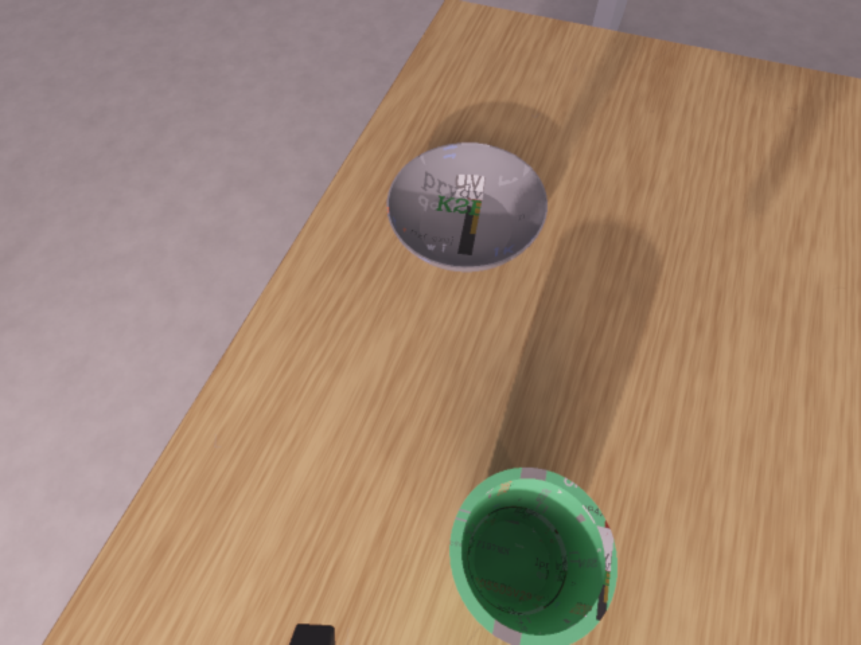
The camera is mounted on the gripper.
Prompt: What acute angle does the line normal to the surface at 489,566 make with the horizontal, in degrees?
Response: about 90 degrees

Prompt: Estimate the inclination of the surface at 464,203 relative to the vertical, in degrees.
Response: about 90 degrees

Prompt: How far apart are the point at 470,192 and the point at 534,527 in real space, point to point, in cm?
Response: about 19.0 centimetres

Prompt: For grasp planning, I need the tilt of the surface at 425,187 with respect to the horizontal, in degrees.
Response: about 46 degrees

